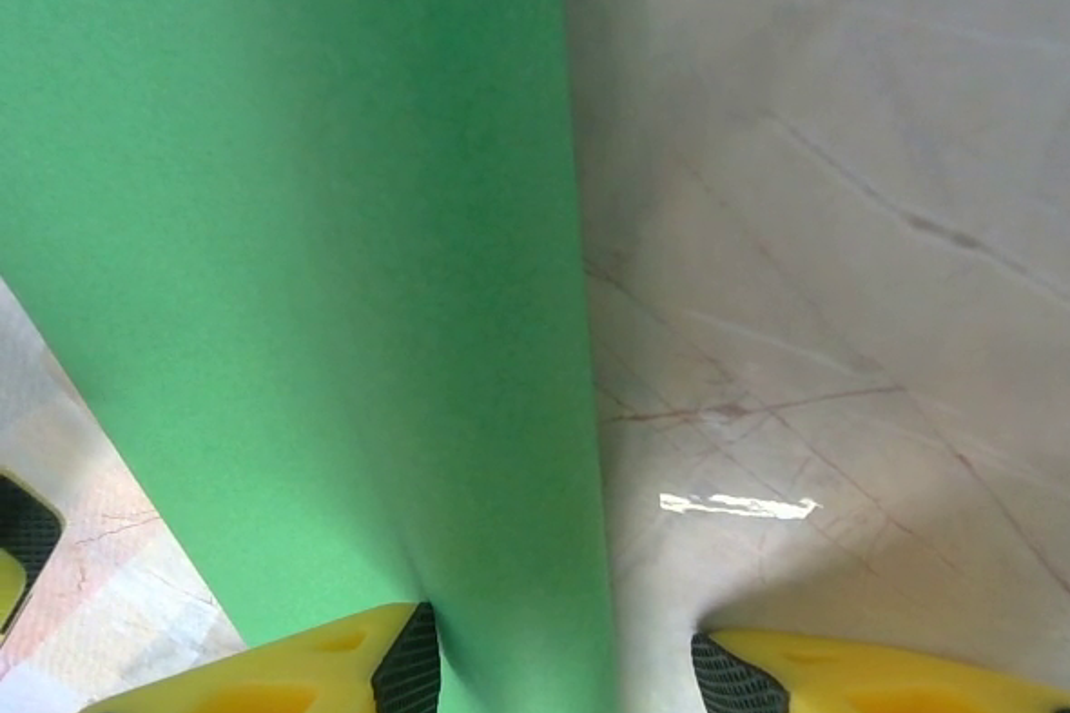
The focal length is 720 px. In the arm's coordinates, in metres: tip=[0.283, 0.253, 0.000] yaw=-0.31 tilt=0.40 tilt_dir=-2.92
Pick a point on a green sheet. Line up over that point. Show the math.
Green sheet: at (292, 249)
Spot straight below the gripper: (583, 637)
Error right in the image ≈ -0.028 m
Error up in the image ≈ 0.053 m
Image right, in the arm's axes = (cos(yaw), sin(yaw)) = (cos(-0.31), sin(-0.31)) = (0.952, -0.305)
Image up, in the arm's axes = (-sin(yaw), cos(yaw)) = (0.305, 0.952)
Move = error right × image right + error up × image up = -0.028 × (0.952, -0.305) + 0.053 × (0.305, 0.952) = (-0.010, 0.059) m
Goal = tip + move = (0.283, 0.253) + (-0.010, 0.059) = (0.273, 0.312) m
Length of the move = √((-0.010)² + 0.059²) = 0.060 m
Lined up already (within 0.02 m)? 0.060 ≥ 0.02, so no
